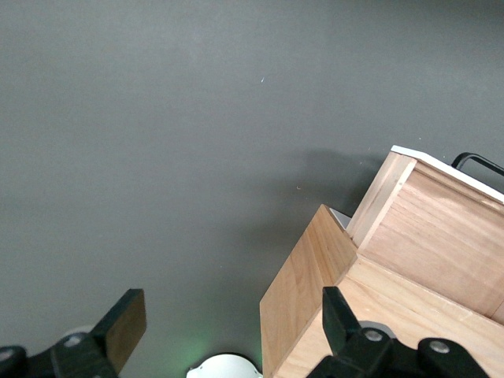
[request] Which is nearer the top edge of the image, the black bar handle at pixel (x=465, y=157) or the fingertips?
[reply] the black bar handle at pixel (x=465, y=157)
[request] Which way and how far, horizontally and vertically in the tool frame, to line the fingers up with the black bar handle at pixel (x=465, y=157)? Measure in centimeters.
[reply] 30.0 centimeters right / 8.8 centimeters up
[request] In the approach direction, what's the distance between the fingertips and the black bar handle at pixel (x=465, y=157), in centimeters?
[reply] 26.2 centimeters
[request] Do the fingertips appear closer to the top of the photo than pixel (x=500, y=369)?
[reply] yes
